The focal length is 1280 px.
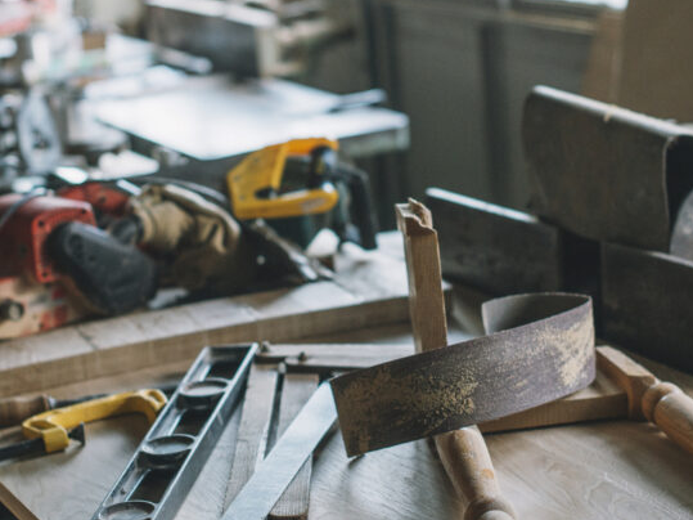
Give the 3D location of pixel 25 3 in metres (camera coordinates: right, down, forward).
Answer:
(-0.99, -0.79, 3.98)

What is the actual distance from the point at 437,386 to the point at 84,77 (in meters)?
2.74

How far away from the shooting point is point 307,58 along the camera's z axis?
163 inches

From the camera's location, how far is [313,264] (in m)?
1.98

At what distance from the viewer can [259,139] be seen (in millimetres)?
3272

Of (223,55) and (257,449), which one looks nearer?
(257,449)

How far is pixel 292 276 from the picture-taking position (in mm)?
1958

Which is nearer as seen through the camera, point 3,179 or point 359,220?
point 359,220

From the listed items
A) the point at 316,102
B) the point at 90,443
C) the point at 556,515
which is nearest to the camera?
the point at 556,515

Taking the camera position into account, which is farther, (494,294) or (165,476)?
(494,294)

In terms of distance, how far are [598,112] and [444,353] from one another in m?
0.53

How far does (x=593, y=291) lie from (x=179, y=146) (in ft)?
5.45

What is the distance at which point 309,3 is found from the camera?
14.6 ft

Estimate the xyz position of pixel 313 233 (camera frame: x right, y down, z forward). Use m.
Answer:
(-0.05, -0.04, 2.03)

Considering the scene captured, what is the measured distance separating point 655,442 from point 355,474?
1.07 ft

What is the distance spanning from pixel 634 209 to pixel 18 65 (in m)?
2.57

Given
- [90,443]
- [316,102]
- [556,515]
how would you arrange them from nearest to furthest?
[556,515], [90,443], [316,102]

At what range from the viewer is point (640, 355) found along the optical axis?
163cm

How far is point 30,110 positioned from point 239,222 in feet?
3.44

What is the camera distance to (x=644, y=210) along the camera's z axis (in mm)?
1584

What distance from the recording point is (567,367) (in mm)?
1386

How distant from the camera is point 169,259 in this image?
195 cm

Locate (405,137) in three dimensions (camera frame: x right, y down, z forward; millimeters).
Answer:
(155, -321, 3376)
